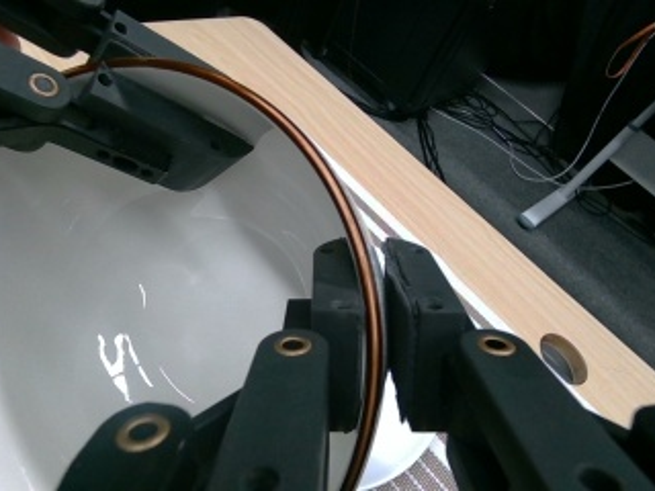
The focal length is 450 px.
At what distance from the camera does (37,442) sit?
118 mm

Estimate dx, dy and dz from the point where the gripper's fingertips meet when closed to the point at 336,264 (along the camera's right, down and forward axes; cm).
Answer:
(-0.7, -0.3, -2.6)

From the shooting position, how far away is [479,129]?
203.6 cm

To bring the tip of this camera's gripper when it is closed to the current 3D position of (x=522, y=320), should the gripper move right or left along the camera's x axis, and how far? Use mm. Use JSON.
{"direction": "right", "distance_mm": 171}

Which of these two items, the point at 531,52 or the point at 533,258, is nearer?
the point at 533,258

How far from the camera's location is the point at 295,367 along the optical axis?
2.41 inches

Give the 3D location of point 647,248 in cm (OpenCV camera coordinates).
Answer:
(139.1, 1.3, 191.1)

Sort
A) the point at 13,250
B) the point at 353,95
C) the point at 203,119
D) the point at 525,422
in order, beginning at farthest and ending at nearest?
the point at 353,95 > the point at 13,250 > the point at 203,119 > the point at 525,422

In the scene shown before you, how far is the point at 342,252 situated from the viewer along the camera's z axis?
9.3 centimetres

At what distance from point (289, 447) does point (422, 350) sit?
0.030 metres

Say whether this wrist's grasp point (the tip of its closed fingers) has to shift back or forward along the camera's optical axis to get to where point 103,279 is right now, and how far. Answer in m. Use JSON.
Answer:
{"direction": "forward", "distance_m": 0.026}

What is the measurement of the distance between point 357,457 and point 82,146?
0.089 meters

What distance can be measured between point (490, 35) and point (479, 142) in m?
0.431

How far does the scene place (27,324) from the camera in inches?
5.08

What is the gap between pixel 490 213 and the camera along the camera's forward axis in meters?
1.647

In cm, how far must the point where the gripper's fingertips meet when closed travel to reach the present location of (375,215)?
31.8

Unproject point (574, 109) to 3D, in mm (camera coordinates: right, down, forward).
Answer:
(1035, -571, 1850)

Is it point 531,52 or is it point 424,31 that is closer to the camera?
point 424,31

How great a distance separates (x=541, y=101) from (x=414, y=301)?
2336 mm

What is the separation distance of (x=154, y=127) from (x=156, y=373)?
79mm

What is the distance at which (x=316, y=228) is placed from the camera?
113 millimetres

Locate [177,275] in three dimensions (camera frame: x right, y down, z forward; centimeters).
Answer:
(-4.8, 1.0, 14.3)

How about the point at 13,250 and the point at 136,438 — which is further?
the point at 13,250

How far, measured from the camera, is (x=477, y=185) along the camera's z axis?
1.736 m

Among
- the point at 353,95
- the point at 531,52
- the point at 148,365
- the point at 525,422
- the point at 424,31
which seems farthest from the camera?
the point at 531,52

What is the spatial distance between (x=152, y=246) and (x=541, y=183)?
205.7 centimetres

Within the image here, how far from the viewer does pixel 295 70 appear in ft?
1.789
